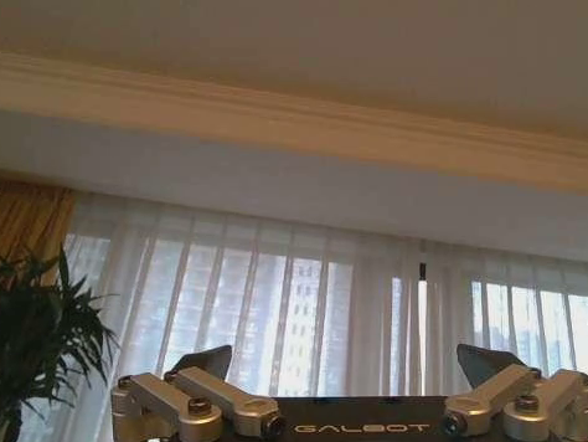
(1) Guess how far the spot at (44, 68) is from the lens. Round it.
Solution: about 6 ft
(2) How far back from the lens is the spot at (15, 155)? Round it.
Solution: about 7 ft
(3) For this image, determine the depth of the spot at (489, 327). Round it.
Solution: about 8 ft
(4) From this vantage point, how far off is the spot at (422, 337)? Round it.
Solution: about 8 ft
